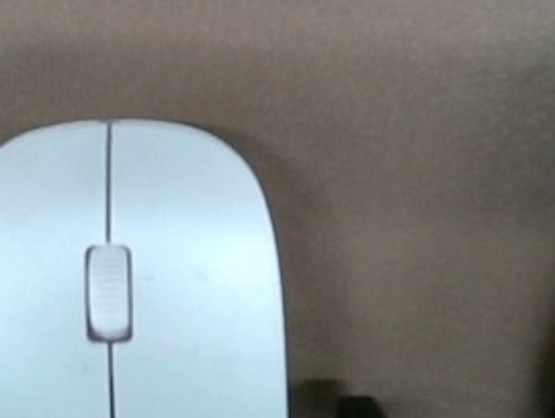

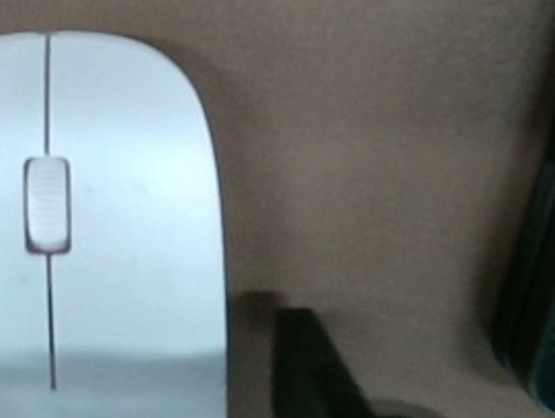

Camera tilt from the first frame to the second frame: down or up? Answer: down
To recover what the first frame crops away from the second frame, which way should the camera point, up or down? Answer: down
